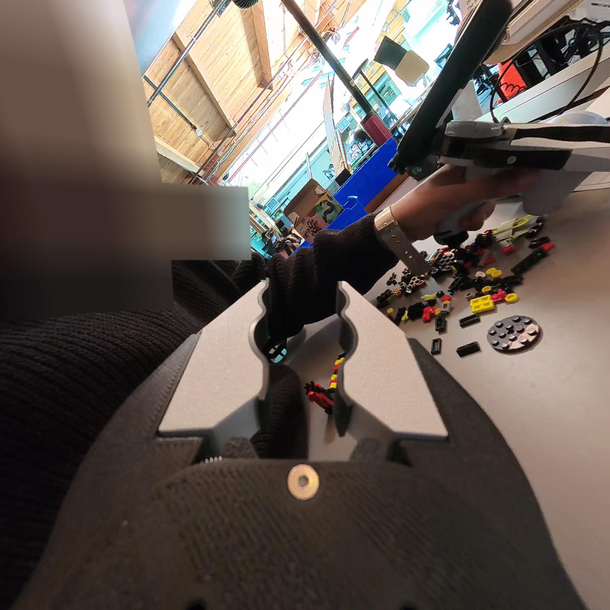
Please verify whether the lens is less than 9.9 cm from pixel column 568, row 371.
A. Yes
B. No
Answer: B
